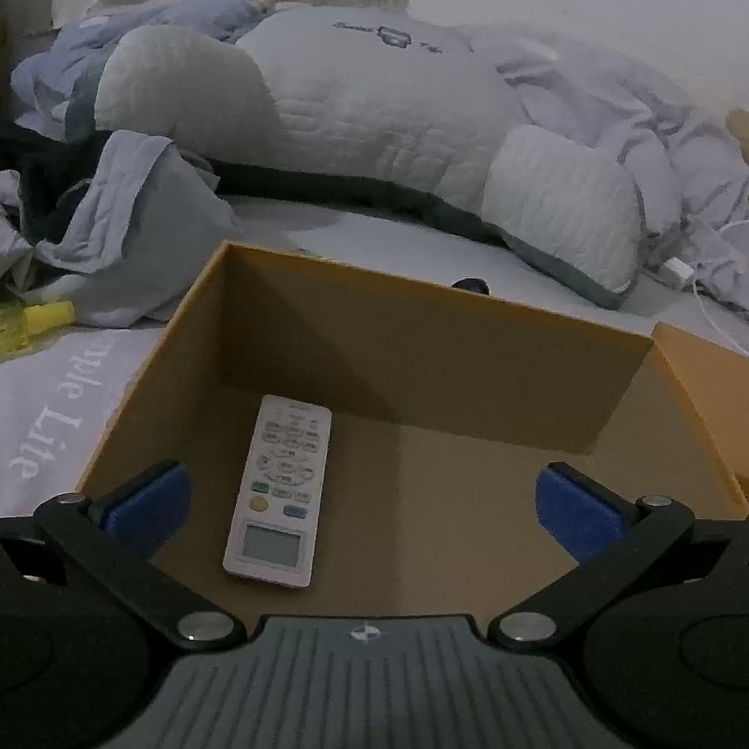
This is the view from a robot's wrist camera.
What's the actual width across the white remote? A rough figure will do.
45 millimeters

Need the closer of the white remote and the cardboard box @ (x=452, y=394) to the camera.
the white remote

